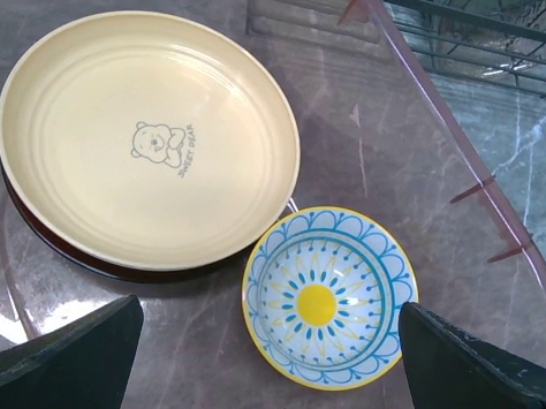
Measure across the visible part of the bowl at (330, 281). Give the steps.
Physical size ≈ 12.2 cm
Edge pixels: (301, 383), (353, 212)
Size in pixels = √((353 − 301)² + (383 − 212)²) = 179 px
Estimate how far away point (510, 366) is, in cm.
9.0
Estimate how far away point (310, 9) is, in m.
0.46
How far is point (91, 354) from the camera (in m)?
0.11
